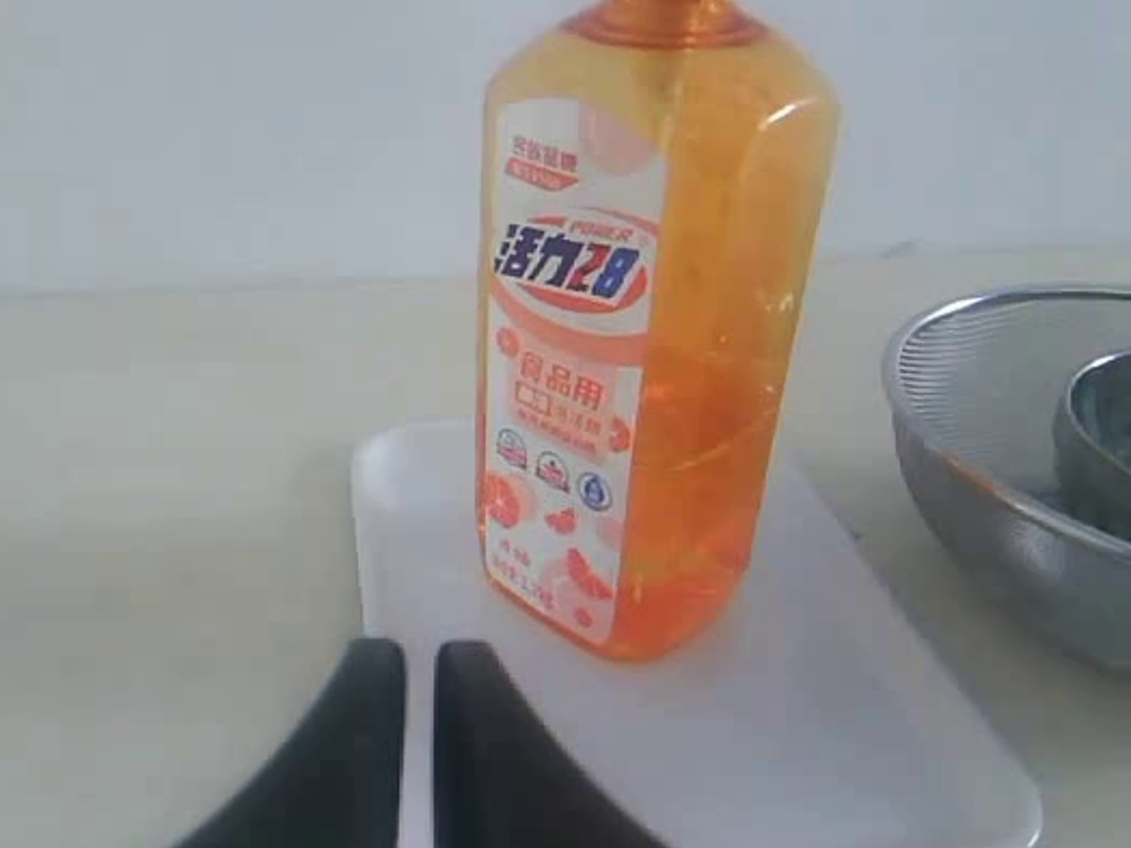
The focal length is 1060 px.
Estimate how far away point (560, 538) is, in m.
0.365
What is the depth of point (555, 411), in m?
0.340
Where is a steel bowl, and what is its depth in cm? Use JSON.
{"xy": [980, 367], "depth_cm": 44.9}
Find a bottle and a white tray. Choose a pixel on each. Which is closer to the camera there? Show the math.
Bottle: pixel (659, 134), depth ≈ 27.4 cm
White tray: pixel (801, 749), depth ≈ 34.7 cm
Depths: 27.4 < 34.7
Closer to the camera: bottle
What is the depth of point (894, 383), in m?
0.401
